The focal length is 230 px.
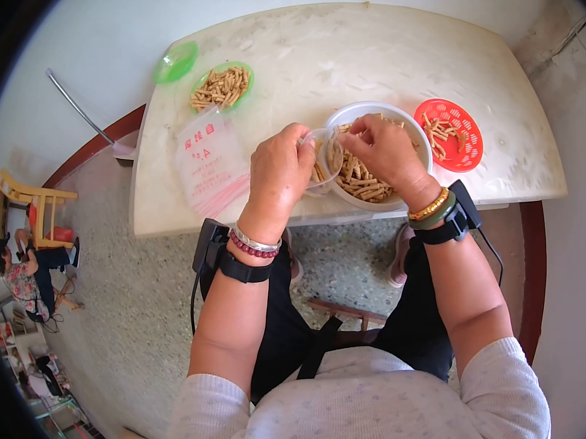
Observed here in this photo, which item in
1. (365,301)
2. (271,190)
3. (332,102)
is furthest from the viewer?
(365,301)

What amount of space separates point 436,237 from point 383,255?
0.611m

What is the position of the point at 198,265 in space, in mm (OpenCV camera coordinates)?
(-126, 59, 275)

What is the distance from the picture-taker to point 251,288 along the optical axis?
26.0 cm

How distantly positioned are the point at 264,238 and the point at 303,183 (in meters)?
0.074

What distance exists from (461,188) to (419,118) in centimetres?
19.8

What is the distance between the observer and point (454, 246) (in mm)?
216

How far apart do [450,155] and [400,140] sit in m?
0.244

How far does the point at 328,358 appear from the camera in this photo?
331mm

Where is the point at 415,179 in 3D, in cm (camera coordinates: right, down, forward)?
(13.8, -4.6, 22.6)

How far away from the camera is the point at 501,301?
185 mm

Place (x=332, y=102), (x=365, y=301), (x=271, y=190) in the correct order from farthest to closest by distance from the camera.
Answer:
(x=365, y=301), (x=332, y=102), (x=271, y=190)

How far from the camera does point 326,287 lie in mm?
812

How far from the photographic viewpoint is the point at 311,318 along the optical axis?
804 mm

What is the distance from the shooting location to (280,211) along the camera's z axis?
239 mm

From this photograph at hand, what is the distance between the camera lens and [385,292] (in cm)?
76.6

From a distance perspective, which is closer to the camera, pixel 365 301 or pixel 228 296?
pixel 228 296

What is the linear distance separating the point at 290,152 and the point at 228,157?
9.14 inches

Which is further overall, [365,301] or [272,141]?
[365,301]

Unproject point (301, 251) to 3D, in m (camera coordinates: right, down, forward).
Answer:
(0.031, 0.121, 0.836)

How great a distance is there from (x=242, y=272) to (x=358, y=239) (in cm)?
64.7

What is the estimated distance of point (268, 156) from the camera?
9.38 inches
